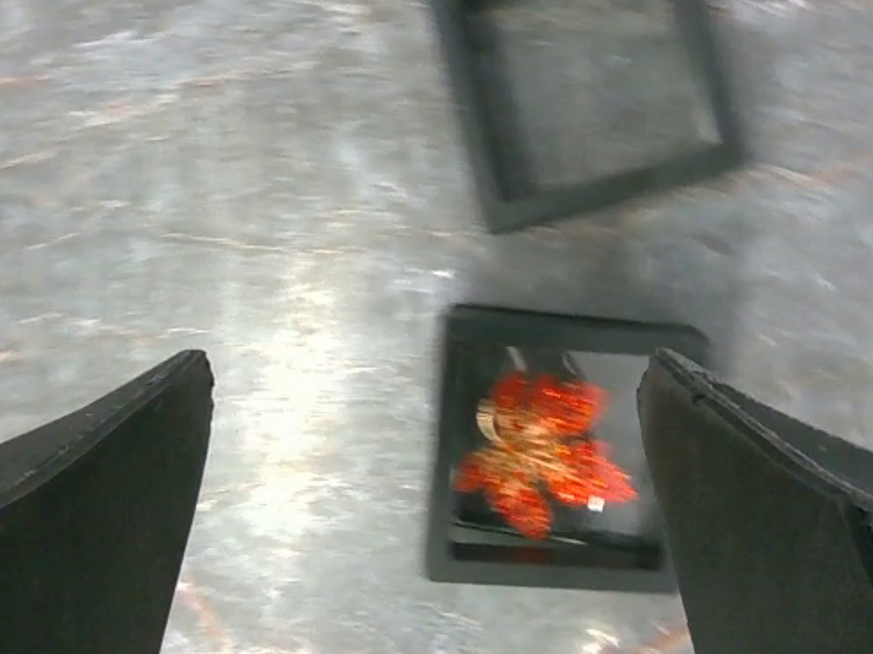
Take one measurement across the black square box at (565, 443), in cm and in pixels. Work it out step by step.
Actual size ≈ 7.0 cm
Opposite edges: (553, 586), (577, 316)
Apparent size = sqrt((577 - 553)^2 + (586 - 316)^2) = 271 px
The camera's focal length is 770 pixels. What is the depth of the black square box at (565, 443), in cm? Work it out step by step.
Depth = focal length * actual size / apparent size = 770 * 7.0 / 271 = 19.9 cm
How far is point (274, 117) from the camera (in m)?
0.234
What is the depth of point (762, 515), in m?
0.094
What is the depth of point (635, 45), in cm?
21.2
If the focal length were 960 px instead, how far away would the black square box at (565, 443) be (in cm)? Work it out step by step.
Depth = focal length * actual size / apparent size = 960 * 7.0 / 271 = 24.8 cm
